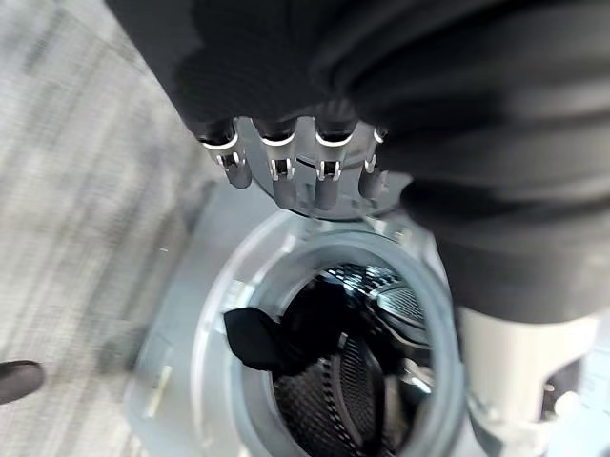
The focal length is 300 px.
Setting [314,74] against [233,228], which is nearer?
[314,74]

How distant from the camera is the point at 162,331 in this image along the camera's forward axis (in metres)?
0.560

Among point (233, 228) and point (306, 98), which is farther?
point (233, 228)

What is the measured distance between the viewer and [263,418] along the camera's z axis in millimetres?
412

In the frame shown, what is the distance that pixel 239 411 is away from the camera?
1.382 ft

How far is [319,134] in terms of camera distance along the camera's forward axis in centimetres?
12.6

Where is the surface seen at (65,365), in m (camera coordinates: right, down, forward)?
(-0.425, 0.205, 0.515)

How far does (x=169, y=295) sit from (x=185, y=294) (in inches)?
2.03

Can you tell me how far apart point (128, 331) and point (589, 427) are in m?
0.672

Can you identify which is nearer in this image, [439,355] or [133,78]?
[439,355]

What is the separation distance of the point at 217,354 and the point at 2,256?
0.349 m

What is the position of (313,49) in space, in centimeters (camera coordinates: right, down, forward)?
(0.0, -3.7, 5.5)

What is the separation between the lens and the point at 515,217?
0.054 m

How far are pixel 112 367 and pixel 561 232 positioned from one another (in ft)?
2.322

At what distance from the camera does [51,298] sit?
1.606ft

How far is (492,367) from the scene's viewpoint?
0.079 m

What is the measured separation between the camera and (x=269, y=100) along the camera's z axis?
0.234 feet
